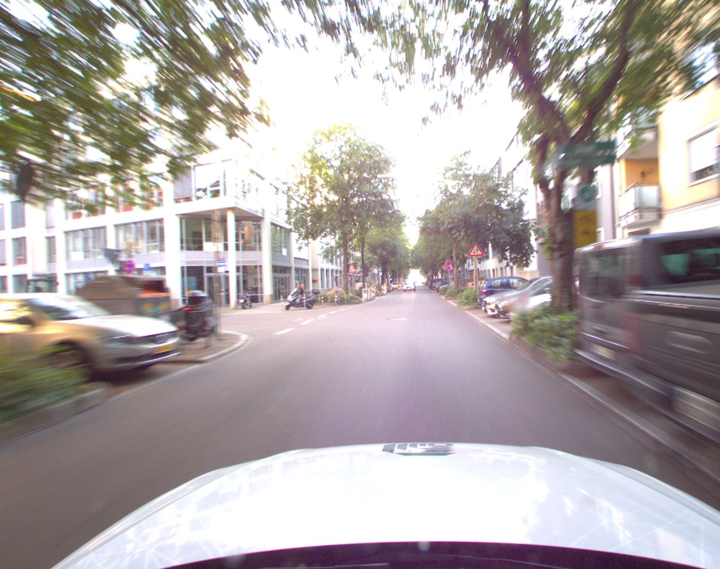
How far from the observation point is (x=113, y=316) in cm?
854

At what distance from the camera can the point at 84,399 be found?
621cm

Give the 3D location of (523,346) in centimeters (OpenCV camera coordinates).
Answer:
(353, 129, 892)

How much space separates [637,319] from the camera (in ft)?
10.9

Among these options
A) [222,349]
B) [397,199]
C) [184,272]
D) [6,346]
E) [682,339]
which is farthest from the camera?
[397,199]

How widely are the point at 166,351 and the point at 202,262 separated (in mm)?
25573

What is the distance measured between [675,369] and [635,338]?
54cm

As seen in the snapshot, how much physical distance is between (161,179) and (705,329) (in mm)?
9464

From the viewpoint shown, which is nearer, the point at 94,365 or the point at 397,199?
the point at 94,365

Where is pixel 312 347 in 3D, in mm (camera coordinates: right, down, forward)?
(-1048, 1453, 10426)

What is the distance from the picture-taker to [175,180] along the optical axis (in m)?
9.22

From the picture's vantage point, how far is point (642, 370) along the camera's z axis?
349cm

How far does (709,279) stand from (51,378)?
7.27 meters

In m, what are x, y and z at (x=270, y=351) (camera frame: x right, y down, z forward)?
(-1.98, 1.50, 10.23)

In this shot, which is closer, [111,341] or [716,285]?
[716,285]

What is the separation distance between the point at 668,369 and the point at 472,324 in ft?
37.1

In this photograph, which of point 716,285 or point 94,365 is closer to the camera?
point 716,285

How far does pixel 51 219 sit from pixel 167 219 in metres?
15.6

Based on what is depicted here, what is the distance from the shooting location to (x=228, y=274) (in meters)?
33.2

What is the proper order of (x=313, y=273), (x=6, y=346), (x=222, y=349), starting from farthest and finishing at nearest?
(x=313, y=273) > (x=222, y=349) > (x=6, y=346)

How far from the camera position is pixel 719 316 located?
2.30 metres

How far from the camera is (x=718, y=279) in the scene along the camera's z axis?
132 inches

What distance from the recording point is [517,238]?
70.5 ft
